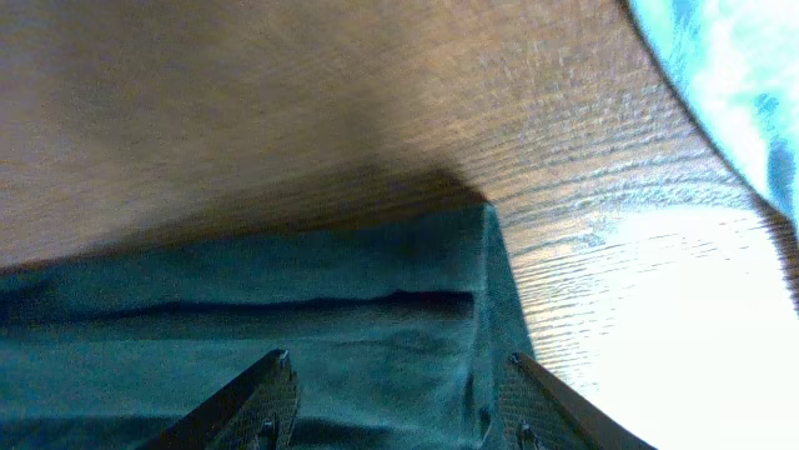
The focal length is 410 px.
> What's the approach-axis offset to the fabric at (376, 281) from the fingertips? Answer in a sentence.
In the gripper's forward direction, the gap from the tips to the fabric at (376, 281) measures 1.6 inches.
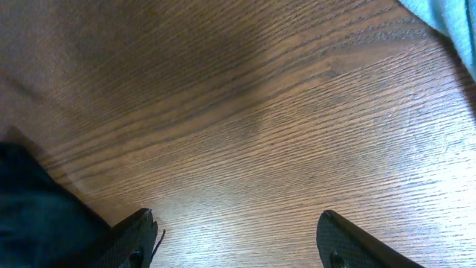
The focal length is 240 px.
> What's the approach-axis offset to the fabric at (448, 15) from the fingertips? Answer in a sentence.
In the gripper's forward direction, the gap from the tips to the fabric at (448, 15) measures 1.5 inches.
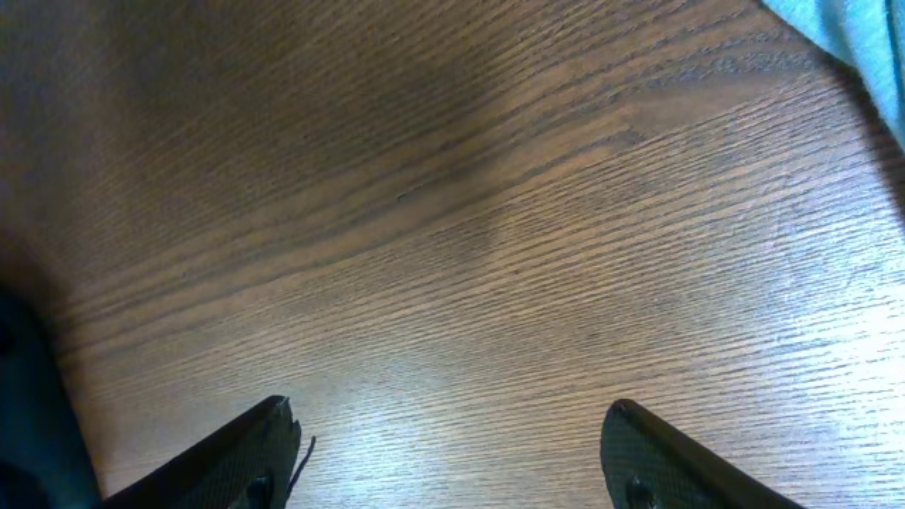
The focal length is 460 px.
> What's the approach-axis offset to the fabric at (856, 27) from the fingertips? Answer in a sentence.
In the gripper's forward direction, the gap from the tips to the fabric at (856, 27) measures 1.5 inches.
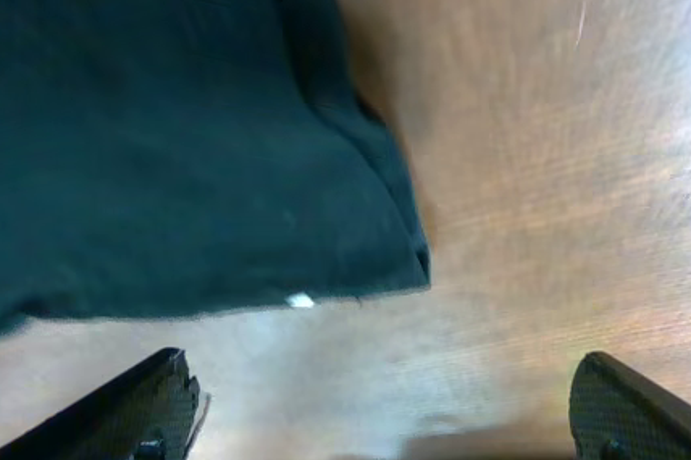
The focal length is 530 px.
> What's the approach-axis offset to the dark fabric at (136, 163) from the fingertips? Answer in a sentence.
In the gripper's forward direction, the gap from the tips to the dark fabric measures 2.9 inches.
